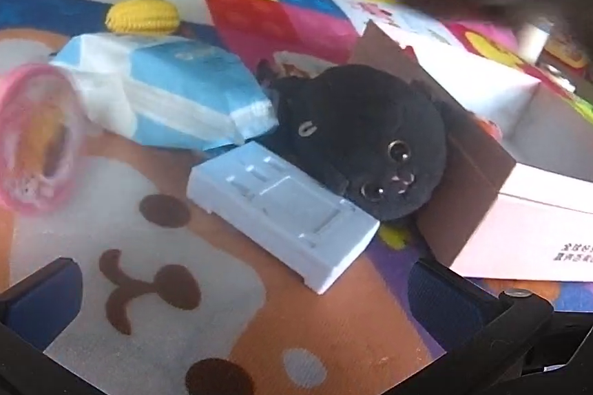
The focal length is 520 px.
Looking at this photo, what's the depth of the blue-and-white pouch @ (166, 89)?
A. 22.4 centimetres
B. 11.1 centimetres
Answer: A
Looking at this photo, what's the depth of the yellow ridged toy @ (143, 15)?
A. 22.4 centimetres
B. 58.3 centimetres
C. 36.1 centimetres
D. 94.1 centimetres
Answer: C
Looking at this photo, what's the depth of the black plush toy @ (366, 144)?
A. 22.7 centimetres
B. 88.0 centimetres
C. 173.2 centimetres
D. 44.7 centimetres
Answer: A
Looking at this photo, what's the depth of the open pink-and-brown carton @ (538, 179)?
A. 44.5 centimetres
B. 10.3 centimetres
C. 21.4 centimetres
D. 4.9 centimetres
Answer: C
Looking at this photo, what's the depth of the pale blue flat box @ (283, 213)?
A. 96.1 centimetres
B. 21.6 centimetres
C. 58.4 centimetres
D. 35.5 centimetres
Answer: B
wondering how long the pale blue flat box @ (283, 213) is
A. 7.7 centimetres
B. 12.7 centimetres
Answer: A
